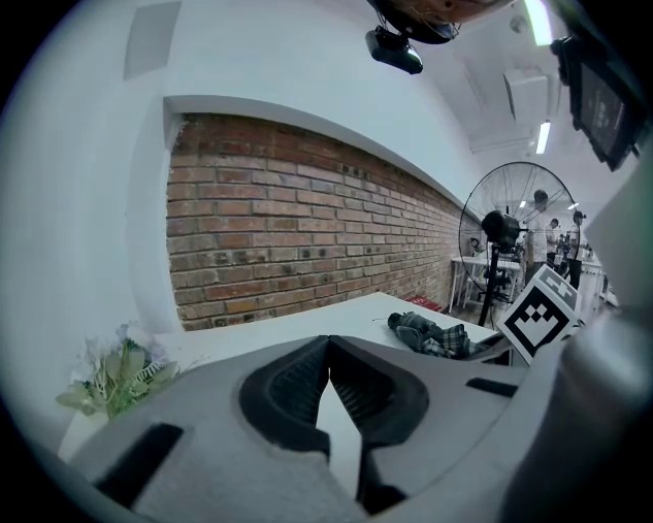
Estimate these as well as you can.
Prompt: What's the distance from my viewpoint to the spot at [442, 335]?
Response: approximately 20.7 cm

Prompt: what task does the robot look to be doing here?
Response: Unclear, maybe reaching for crumpled dark cloth

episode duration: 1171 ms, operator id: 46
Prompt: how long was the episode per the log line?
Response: The episode lasted 1171 ms.

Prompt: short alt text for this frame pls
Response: Fisheye wrist view of a gripper over a white table

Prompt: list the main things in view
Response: gripper, brick wall, table, flowers, dark cloth, fan, marker cube

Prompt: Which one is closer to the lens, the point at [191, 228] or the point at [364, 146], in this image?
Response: the point at [191, 228]

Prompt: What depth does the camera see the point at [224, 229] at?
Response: approximately 47.5 cm

